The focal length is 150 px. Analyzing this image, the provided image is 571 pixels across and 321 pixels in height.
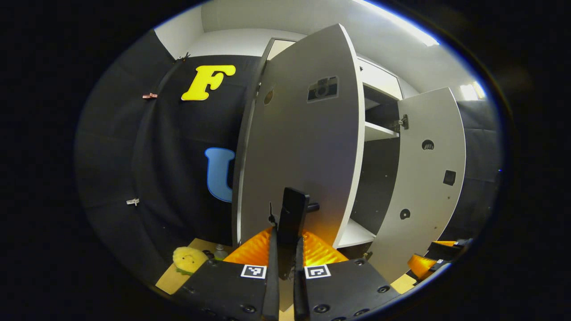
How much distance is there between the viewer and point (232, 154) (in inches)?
26.11

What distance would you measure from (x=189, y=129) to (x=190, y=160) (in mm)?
185

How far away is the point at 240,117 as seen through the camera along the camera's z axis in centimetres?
66.3

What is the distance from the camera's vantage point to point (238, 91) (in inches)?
25.83

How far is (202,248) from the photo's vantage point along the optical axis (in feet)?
1.962

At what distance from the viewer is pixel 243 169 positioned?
0.321 m

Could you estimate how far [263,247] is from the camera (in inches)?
3.71

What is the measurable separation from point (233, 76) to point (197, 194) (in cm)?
78.0

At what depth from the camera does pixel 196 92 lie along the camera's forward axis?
0.600m

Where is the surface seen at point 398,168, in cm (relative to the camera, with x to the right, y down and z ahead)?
(38.8, 2.2, 37.8)

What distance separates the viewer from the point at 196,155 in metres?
0.634

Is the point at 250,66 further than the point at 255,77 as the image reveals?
Yes

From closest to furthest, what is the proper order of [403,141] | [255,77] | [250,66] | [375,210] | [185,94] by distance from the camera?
[255,77], [403,141], [375,210], [185,94], [250,66]

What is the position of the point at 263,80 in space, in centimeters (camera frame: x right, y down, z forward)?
(-5.6, -24.2, 30.9)

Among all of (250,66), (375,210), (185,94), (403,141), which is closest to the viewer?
(403,141)

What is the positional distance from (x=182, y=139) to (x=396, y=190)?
3.233 ft

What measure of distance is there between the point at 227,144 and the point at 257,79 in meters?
0.436

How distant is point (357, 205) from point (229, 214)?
0.672m

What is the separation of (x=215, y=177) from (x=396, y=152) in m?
0.808

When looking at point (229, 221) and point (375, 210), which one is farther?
point (229, 221)

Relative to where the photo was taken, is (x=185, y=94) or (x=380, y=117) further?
(x=185, y=94)

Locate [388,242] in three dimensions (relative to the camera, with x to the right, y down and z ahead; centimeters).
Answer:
(35.9, 31.5, 32.2)

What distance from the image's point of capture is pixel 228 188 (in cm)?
67.8
